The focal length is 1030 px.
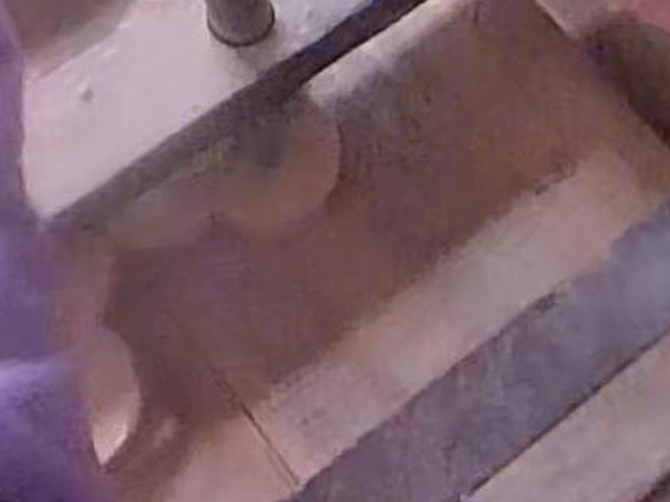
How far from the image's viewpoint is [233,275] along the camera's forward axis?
543 mm

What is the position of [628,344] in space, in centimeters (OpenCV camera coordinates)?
(12.9, 4.1, 44.9)

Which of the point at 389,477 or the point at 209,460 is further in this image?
the point at 209,460

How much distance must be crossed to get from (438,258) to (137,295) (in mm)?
159

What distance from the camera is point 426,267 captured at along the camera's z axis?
1.806ft

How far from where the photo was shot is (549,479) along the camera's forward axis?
0.503 meters

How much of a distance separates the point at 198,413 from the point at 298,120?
0.165 meters

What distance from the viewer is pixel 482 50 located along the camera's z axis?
1.832 feet

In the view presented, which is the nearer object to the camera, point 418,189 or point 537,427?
point 537,427

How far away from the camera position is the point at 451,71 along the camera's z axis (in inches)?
21.99

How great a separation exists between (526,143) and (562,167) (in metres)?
0.023

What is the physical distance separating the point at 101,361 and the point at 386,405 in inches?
5.71

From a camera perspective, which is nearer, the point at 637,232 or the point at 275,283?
the point at 637,232

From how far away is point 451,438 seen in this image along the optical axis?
0.439 meters

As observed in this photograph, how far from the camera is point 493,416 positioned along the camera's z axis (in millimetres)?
441

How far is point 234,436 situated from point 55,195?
0.151 m

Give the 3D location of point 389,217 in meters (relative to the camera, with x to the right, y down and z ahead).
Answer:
(0.030, -0.018, 0.554)

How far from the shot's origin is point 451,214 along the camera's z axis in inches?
21.79

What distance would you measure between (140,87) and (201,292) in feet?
0.380

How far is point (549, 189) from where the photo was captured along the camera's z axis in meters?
0.551

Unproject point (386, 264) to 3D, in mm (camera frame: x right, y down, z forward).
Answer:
(28, 7, 551)
